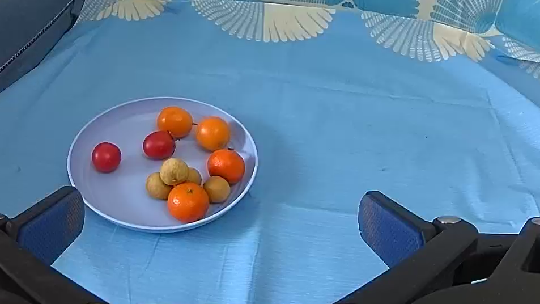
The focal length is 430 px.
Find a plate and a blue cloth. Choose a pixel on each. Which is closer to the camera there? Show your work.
Plate: pixel (118, 194), depth ≈ 40.3 cm
Blue cloth: pixel (344, 115), depth ≈ 52.0 cm
Depths: 40.3 < 52.0
Closer: plate
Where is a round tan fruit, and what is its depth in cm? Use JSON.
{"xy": [156, 187], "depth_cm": 39.5}
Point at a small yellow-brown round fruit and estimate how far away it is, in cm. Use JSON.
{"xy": [219, 189], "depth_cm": 39.2}
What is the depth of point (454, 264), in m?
0.071
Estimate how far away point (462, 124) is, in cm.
50.3
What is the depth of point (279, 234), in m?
0.373
